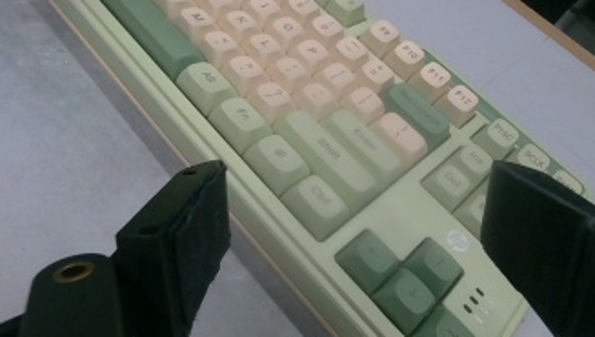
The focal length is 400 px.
The estimated depth of the spot at 17,48 from the camera is 0.190 m.
The estimated depth of the spot at 153,30 from the camera is 0.180 m.
The estimated depth of the spot at 306,252 from the camera is 0.144 m.
The estimated depth of the spot at 530,11 from the camera is 0.444 m.
The estimated depth of the spot at 483,4 from the camera is 0.373 m.
The estimated depth of the spot at 363,31 from the camera is 0.227 m.
Along the camera's viewing axis, the spot at 321,117 is 0.178 m out.
